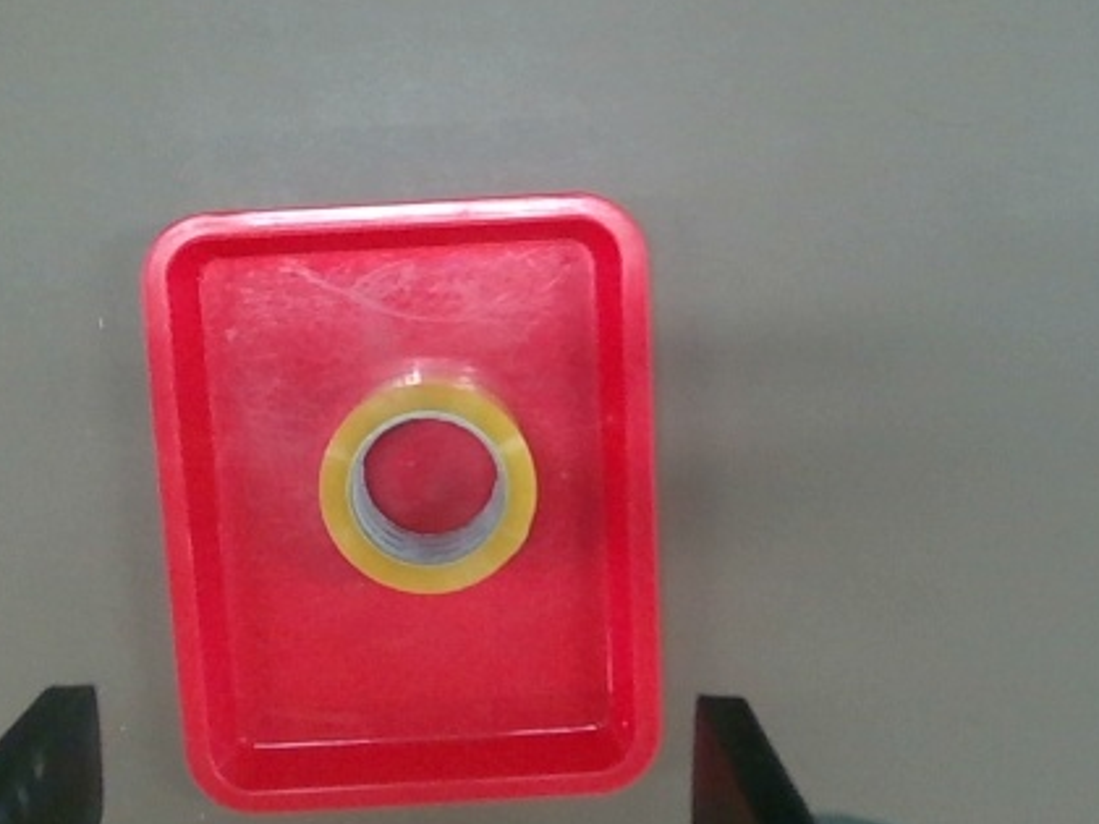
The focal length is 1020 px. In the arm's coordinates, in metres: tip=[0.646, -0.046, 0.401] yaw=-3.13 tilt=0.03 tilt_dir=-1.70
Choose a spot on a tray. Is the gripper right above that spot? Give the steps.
Tray: pixel (396, 770)
Going straight down, the gripper lands at: (441, 408)
Error right in the image: about -0.029 m
Error up in the image: about -0.211 m
Image right, in the arm's axes = (cos(yaw), sin(yaw)) = (cos(-3.13), sin(-3.13)) = (-1.000, -0.012)
Image up, in the arm's axes = (-sin(yaw), cos(yaw)) = (0.012, -1.000)
Move = error right * image right + error up * image up = -0.029 * (-1.000, -0.012) + (-0.211) * (0.012, -1.000) = (0.026, 0.211) m
Target = tip + move = (0.646, -0.046) + (0.026, 0.211) = (0.672, 0.165) m
Length of the move = sqrt(0.026^2 + 0.211^2) = 0.213 m
Lined up (within 0.02 m)? 0.213 >= 0.02, so no
